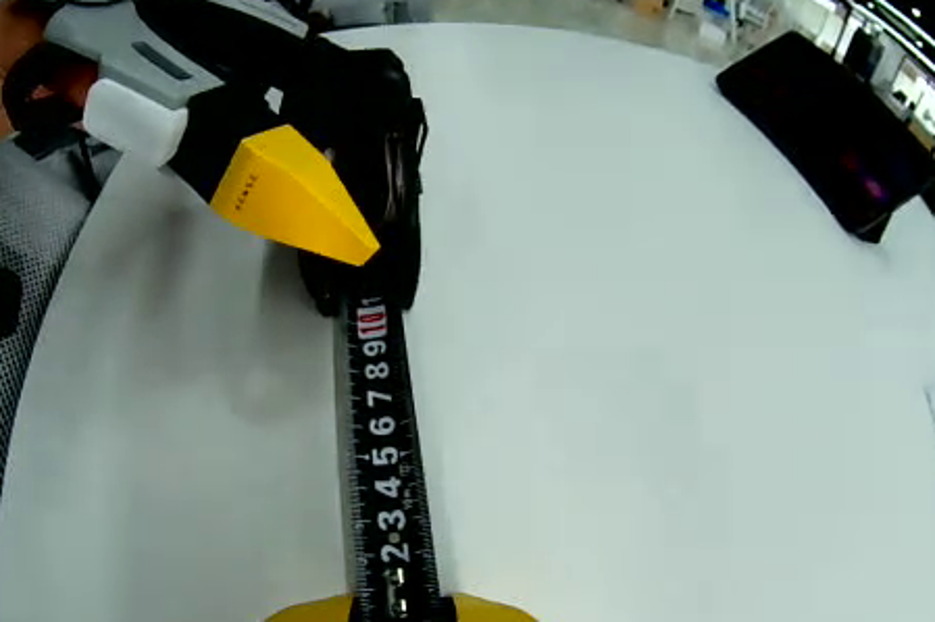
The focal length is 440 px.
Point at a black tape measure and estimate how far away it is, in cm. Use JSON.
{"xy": [394, 577], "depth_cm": 10.9}
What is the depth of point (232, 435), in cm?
15.7
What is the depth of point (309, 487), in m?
0.147
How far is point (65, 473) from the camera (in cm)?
15.1
